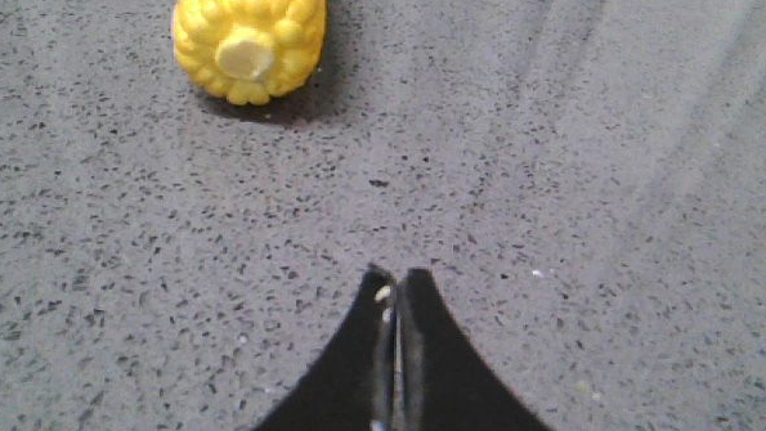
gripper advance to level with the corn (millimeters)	99
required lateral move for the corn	left
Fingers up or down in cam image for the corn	up
